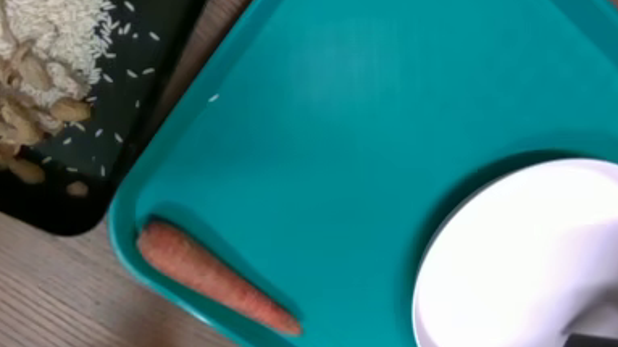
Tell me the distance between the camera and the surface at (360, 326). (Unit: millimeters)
374
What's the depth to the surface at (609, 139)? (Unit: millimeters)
367
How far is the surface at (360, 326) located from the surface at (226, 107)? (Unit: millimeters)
182
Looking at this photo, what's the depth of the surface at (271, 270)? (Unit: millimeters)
351
